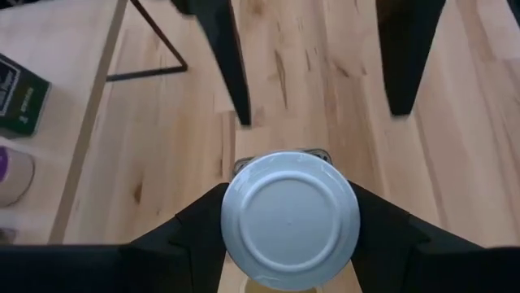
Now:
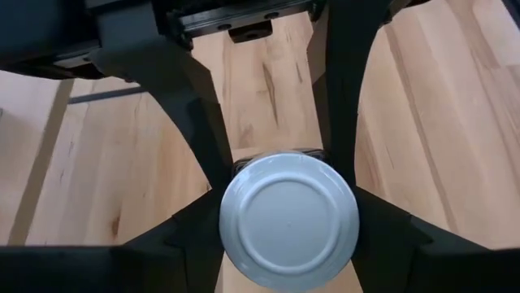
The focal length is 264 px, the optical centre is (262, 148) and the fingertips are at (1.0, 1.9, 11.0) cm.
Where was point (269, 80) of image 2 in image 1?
[280, 66]
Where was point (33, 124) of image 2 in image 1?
[78, 97]
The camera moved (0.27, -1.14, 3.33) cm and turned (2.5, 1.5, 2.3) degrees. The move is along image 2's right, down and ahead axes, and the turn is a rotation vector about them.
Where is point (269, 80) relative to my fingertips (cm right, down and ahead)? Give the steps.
Match in image 1: (280, 66)
Lens distortion: small
With the camera's turn undone = (280, 66) rotated by (-2.5, -1.5, -2.3) degrees = (270, 78)
Parallax in y = 78 - 80 = -2 px, too small to triangulate
Estimated depth: about 35.1 cm
Right of the camera = (x - centre x) * depth / focal length = (269 - 262) * 35.1 / 264 = 0.9 cm
Down from the camera = (y - centre y) * depth / focal length = (80 - 148) * 35.1 / 264 = -9.0 cm
From the fingertips = (right, down, depth) - fingertips = (0.9, -9.0, 35.1) - (1.0, 1.9, 11.0) = (-0.1, -10.9, 24.1) cm
Would closing now pinch that exact spot? no
